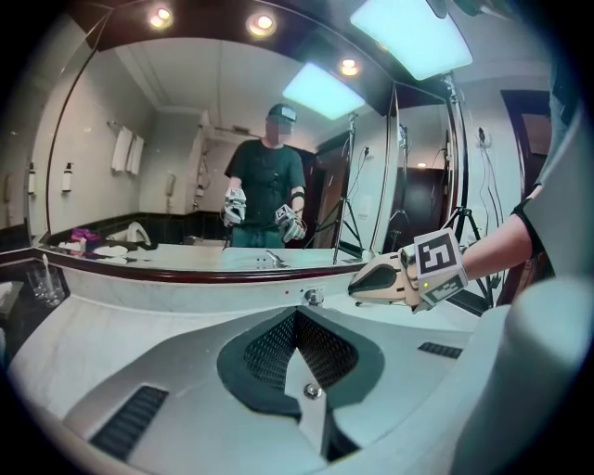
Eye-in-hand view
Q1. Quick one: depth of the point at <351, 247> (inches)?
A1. 43.4 in

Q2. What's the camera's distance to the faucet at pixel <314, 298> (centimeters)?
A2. 32.9 cm

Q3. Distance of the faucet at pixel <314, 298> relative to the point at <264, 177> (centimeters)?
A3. 77.4 cm

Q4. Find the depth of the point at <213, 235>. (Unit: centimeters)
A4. 207.0 cm

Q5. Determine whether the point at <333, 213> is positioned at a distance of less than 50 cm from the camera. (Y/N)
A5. N

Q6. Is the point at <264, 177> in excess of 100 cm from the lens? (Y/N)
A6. N

